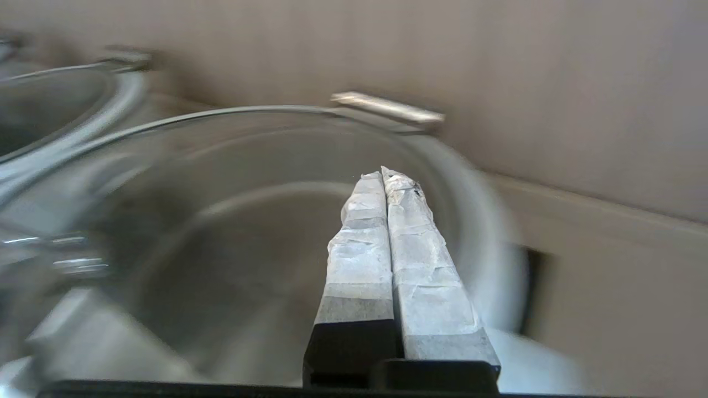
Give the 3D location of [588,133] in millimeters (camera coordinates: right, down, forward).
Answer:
(227, -66, 346)

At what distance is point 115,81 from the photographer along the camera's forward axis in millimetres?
479

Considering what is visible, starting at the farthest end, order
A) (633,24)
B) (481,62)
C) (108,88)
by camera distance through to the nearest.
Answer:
(108,88) → (481,62) → (633,24)

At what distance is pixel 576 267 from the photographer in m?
0.338

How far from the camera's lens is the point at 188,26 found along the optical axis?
531 millimetres

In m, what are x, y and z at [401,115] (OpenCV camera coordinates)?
(0.046, -0.087, 0.365)

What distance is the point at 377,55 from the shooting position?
41.0cm

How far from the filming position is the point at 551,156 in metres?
0.377

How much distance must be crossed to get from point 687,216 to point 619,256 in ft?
0.273

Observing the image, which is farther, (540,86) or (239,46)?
(239,46)

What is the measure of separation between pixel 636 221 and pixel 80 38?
95.0 centimetres

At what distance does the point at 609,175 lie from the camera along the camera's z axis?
1.183ft

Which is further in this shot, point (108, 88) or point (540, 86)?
point (108, 88)

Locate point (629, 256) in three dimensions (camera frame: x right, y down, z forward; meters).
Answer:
(0.262, 0.054, 0.338)

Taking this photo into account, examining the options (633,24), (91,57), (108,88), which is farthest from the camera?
(91,57)

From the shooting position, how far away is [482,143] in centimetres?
40.7

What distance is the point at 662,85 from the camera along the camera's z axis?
11.72 inches

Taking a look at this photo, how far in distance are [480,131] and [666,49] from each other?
16.6 cm

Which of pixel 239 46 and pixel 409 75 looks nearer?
pixel 409 75

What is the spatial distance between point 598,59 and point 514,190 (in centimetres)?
15.8

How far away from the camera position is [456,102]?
395 mm

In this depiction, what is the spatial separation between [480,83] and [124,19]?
1.952 ft

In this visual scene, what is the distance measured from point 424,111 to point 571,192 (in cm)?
19.1
